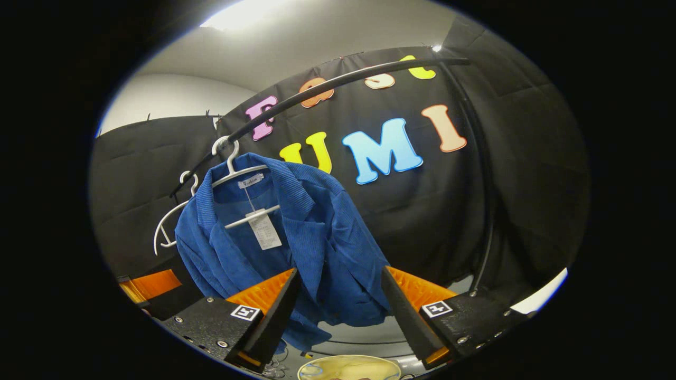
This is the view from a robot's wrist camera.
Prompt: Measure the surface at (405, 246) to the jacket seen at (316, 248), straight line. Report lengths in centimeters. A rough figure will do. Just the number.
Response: 70

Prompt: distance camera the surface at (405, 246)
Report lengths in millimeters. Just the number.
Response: 839

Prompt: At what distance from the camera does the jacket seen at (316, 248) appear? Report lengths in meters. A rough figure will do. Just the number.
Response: 0.30

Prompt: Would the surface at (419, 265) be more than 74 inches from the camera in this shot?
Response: no

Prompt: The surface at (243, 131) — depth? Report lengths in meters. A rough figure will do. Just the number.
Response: 0.24

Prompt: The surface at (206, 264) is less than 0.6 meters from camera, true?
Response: yes

